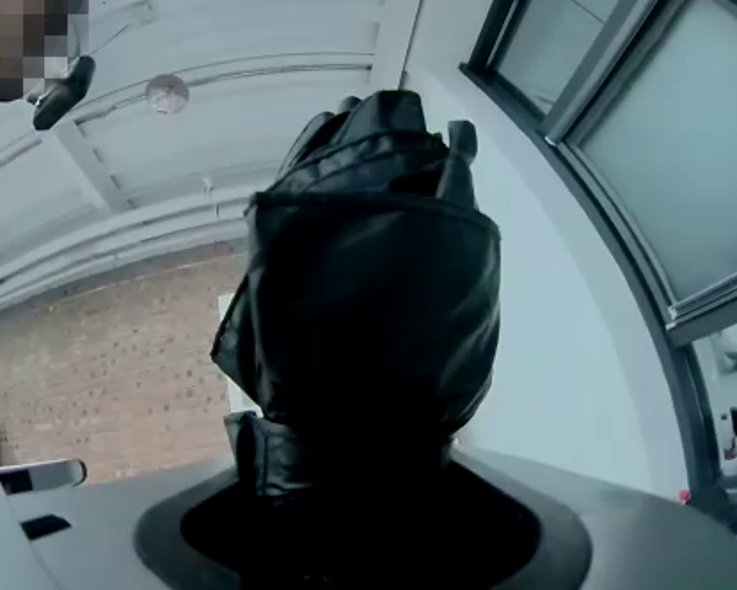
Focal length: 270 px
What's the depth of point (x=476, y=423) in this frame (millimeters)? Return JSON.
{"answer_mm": 1280}
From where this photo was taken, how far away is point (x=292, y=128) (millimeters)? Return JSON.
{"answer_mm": 1723}
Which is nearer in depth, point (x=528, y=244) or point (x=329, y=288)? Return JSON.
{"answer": "point (x=329, y=288)"}
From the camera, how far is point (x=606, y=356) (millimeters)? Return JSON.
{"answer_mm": 638}
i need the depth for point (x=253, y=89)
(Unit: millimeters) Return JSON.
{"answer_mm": 1374}
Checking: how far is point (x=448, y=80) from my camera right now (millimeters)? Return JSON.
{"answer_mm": 1171}
